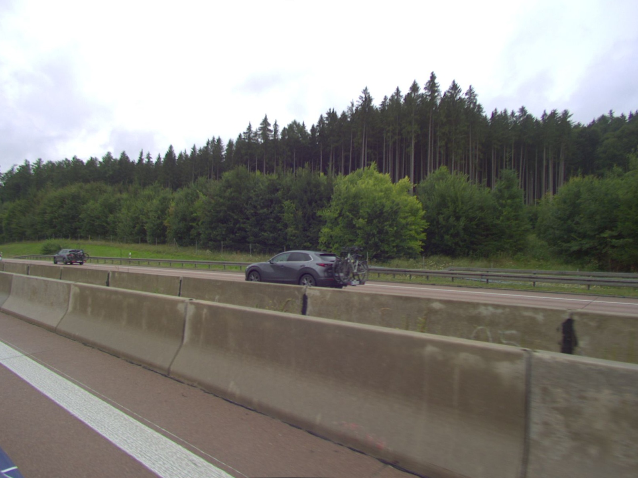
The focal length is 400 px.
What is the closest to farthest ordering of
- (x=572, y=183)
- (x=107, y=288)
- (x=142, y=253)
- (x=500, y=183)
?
(x=107, y=288) → (x=572, y=183) → (x=500, y=183) → (x=142, y=253)

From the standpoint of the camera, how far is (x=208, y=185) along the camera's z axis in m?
61.1

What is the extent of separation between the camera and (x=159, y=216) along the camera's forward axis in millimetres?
63108

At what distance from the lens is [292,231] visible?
45518mm

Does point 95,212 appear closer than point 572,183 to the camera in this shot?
No

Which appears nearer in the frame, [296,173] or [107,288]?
[107,288]

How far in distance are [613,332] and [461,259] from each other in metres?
40.8

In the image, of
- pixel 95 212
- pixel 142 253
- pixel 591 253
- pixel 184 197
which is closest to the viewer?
pixel 591 253

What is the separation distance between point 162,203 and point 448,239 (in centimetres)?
4584

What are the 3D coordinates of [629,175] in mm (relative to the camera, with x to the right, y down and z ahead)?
(25615, -5166, 34852)

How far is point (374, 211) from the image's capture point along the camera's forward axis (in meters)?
39.4

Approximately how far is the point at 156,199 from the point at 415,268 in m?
70.8

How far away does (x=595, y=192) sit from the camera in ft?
119

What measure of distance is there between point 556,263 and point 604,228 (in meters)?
5.15

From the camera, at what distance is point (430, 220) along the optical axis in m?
43.4

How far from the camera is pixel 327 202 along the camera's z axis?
4628 centimetres

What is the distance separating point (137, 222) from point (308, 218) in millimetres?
38740

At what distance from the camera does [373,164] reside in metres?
48.5

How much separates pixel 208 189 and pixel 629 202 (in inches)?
2000

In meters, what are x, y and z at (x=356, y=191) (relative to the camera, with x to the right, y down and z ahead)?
(3.86, -4.92, 42.14)

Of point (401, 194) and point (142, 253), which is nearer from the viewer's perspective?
point (401, 194)

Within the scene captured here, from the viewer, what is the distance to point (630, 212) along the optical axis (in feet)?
108

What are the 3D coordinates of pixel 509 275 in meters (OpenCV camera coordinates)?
(8.84, 1.66, 19.22)
